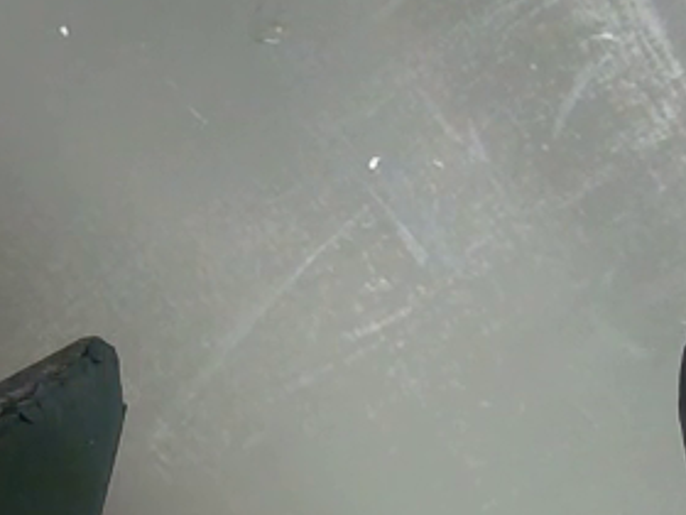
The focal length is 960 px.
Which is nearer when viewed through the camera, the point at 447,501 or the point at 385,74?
the point at 385,74

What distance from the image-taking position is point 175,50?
30.5cm

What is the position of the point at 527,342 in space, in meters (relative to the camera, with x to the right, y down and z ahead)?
(0.067, 0.031, 0.346)

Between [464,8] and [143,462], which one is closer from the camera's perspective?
[464,8]

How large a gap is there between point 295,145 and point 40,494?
0.210m

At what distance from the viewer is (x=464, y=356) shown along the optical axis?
0.344 metres

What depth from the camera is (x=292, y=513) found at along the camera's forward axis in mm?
349

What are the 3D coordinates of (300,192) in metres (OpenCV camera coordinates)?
(-0.014, -0.022, 0.321)

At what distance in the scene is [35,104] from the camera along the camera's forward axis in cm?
30.3

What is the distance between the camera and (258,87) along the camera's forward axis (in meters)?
0.311

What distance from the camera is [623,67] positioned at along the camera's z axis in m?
0.327

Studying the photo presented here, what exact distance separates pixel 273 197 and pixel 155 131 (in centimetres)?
4.4

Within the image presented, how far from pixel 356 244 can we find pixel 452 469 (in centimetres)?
9.3

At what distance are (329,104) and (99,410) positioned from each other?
7.54 inches

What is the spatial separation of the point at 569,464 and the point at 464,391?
0.174 feet

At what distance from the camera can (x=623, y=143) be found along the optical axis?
333 mm

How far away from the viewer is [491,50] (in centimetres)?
31.9

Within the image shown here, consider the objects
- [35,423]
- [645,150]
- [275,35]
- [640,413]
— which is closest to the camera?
[35,423]

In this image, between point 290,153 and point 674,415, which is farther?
point 674,415

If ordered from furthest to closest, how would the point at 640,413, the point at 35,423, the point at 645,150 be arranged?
the point at 640,413 → the point at 645,150 → the point at 35,423

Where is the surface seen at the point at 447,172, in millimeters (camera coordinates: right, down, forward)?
(36, -29, 327)

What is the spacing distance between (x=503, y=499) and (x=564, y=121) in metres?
0.142

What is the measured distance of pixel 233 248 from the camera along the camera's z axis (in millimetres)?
323
